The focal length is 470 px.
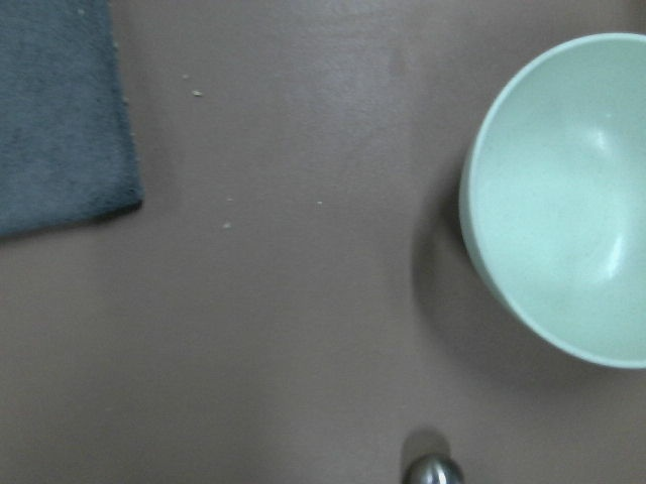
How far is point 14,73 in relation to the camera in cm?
21.5

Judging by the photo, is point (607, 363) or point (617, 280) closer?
point (607, 363)

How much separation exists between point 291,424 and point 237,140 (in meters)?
0.141

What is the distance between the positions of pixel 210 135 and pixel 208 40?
4.8cm

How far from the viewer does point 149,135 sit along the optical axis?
228 millimetres

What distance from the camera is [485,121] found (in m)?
0.180

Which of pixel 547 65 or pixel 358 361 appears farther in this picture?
pixel 358 361

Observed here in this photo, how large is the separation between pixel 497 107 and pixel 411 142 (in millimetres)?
62

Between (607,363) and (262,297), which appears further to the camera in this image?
(262,297)

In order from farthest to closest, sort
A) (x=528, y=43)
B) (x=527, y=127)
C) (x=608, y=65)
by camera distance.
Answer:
1. (x=528, y=43)
2. (x=527, y=127)
3. (x=608, y=65)

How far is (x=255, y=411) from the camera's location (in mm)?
224

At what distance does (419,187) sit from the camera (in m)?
0.237

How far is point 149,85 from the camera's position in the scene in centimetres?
23.0

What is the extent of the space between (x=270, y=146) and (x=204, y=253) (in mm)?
62

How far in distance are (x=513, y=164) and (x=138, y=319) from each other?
19.7cm

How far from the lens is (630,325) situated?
0.206 m

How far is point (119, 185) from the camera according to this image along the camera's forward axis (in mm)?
213

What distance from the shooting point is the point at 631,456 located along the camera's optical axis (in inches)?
9.31

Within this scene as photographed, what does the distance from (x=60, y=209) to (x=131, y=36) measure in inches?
3.64

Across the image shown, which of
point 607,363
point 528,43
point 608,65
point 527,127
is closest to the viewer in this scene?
point 607,363

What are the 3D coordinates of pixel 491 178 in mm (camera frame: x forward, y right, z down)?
(228, 81, -30)

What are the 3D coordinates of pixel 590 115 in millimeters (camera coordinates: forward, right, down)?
(227, 130, -61)

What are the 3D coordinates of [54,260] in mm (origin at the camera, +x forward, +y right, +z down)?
(222, -128, 10)
